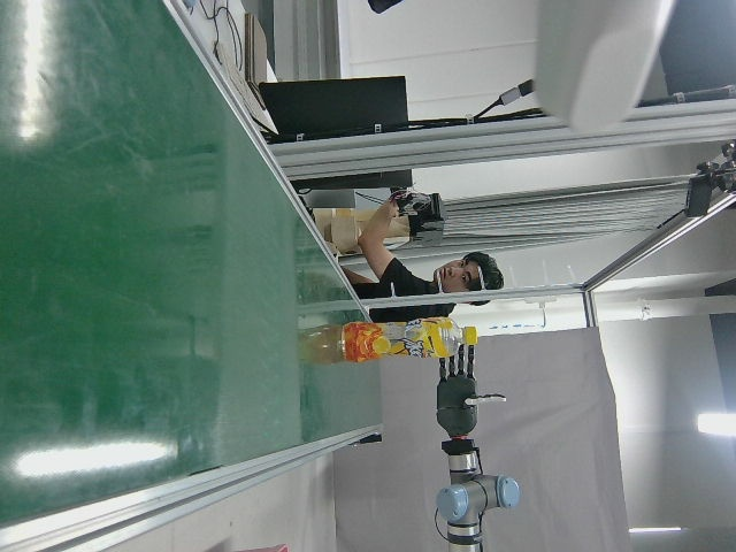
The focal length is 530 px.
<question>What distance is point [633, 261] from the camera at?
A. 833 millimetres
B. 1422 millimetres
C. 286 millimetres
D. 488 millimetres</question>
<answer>B</answer>
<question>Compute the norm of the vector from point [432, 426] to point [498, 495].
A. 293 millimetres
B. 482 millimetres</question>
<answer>B</answer>
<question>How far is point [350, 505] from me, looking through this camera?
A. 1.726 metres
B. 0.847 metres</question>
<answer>A</answer>
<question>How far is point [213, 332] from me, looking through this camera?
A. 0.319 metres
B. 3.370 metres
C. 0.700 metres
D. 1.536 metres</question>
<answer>A</answer>
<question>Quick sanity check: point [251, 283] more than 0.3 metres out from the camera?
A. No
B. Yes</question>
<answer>B</answer>
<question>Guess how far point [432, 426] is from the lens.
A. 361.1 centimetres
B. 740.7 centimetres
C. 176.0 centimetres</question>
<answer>C</answer>
